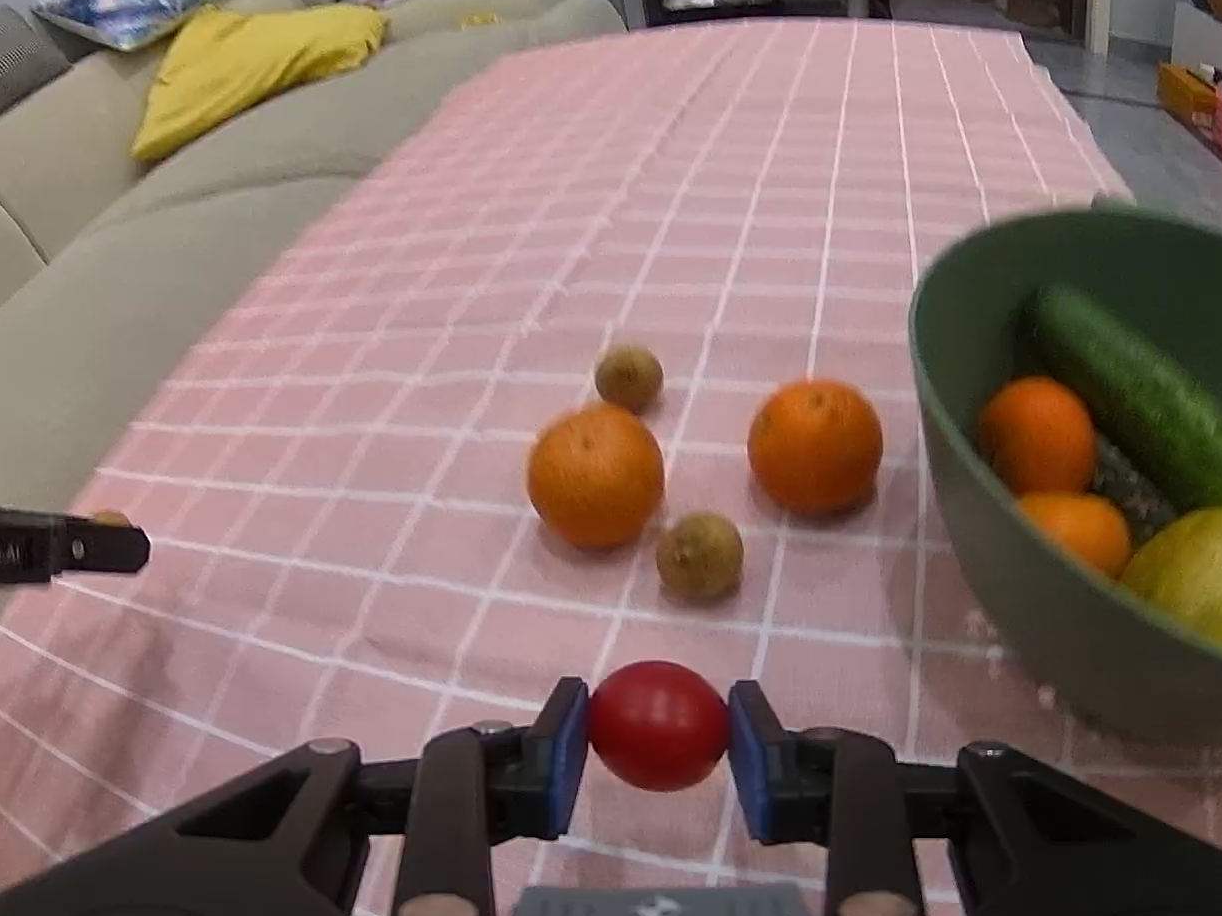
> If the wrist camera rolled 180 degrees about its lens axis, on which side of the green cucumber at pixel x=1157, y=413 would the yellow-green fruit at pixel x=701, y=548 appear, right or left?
right
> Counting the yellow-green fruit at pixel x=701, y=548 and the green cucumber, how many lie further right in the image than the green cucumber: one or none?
none
